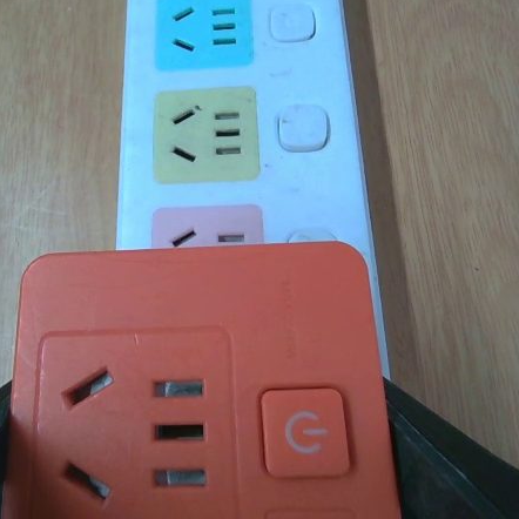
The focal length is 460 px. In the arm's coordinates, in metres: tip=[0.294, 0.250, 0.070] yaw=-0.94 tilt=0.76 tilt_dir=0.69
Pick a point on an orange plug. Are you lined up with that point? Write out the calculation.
Orange plug: at (201, 383)
Going straight down, the gripper lands at: (199, 397)
Error right in the picture ≈ 0.002 m
Error up in the picture ≈ 0.003 m
Picture right, in the arm's axes = (cos(yaw), sin(yaw)) = (cos(-0.94), sin(-0.94)) = (0.590, -0.808)
Picture up, in the arm's axes = (-sin(yaw), cos(yaw)) = (0.808, 0.590)
Move = error right * picture right + error up * picture up = 0.002 * (0.590, -0.808) + 0.003 * (0.808, 0.590) = (0.004, 0.000) m
New position = tip + move = (0.294, 0.250) + (0.004, 0.000) = (0.298, 0.250) m
Distance to move = sqrt(0.004^2 + 0.000^2) = 0.004 m
Lined up (within 0.02 m)? 0.004 < 0.02, so yes
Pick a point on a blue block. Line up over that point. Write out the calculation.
Blue block: at (203, 28)
Going straight down, the gripper lands at: (199, 397)
Error right in the picture ≈ -0.001 m
Error up in the picture ≈ 0.121 m
Picture right, in the arm's axes = (cos(yaw), sin(yaw)) = (cos(-0.94), sin(-0.94)) = (0.590, -0.808)
Picture up, in the arm's axes = (-sin(yaw), cos(yaw)) = (0.808, 0.590)
Move = error right * picture right + error up * picture up = -0.001 * (0.590, -0.808) + 0.121 * (0.808, 0.590) = (0.097, 0.072) m
New position = tip + move = (0.294, 0.250) + (0.097, 0.072) = (0.391, 0.322) m
Distance to move = sqrt(0.097^2 + 0.072^2) = 0.121 m
Lined up before moving (within 0.02 m)? 0.121 >= 0.02, so no
